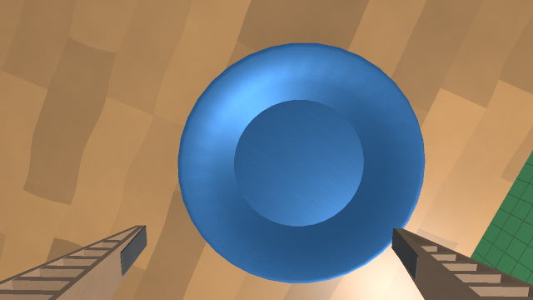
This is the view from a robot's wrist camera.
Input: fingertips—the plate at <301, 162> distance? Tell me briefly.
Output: Roughly 10.4 cm.
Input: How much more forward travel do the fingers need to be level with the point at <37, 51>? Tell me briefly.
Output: About 10.3 cm along the axis.
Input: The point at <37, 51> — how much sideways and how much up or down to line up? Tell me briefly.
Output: 16.2 cm left and 8.9 cm up.
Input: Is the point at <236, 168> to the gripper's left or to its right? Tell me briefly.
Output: Left, that's it.
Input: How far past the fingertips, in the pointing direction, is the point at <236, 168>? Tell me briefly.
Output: 10.0 cm ahead.
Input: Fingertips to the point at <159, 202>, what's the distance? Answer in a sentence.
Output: The gap is 13.4 cm.
